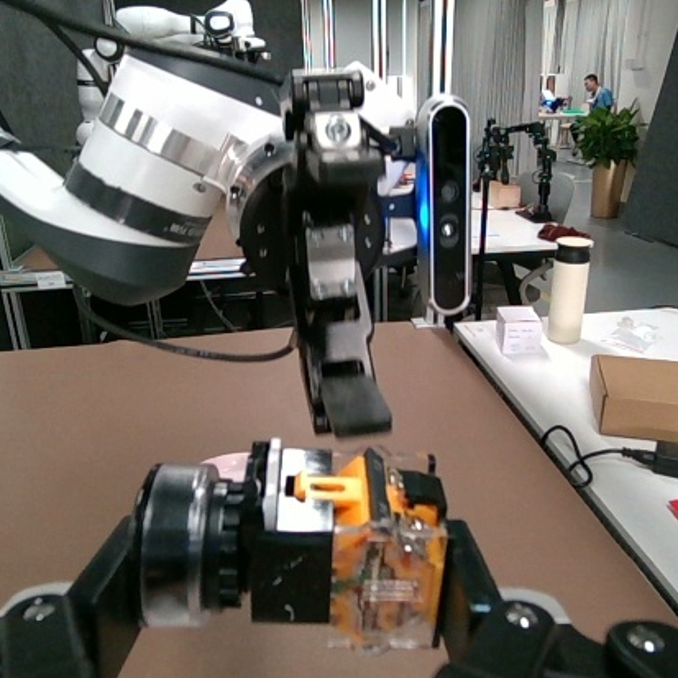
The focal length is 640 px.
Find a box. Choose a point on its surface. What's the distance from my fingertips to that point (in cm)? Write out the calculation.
Where the fingertips would meet: pixel (300, 547), depth ≈ 16.4 cm
Box: pixel (519, 325), depth ≈ 127.7 cm
Ahead = object depth - fingertip depth = 127.7 - 16.4 = 111.3 cm
Right of the fingertips ≈ 36.7 cm
Down from the fingertips ≈ -4.1 cm
Distance = √(ahead² + right² + down²) = √(111.3² + 36.7² + (-4.1)²) = 117.3 cm
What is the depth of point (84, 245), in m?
0.411
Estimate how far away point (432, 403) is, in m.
1.082
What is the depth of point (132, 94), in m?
0.388
